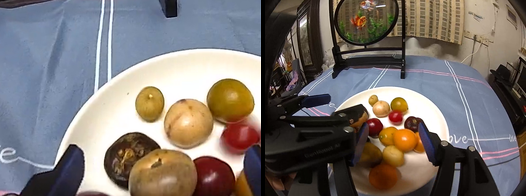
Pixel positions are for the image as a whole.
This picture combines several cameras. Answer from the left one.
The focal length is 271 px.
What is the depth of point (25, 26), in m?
0.334
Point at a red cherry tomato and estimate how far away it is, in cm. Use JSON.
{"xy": [240, 137], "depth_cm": 19.9}
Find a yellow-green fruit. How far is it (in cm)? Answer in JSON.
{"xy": [229, 100], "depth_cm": 21.8}
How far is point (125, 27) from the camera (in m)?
0.350
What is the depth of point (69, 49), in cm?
30.7
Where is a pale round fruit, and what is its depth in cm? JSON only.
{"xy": [189, 123], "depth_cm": 20.8}
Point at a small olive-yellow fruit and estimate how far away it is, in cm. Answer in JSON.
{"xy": [150, 104], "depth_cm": 22.8}
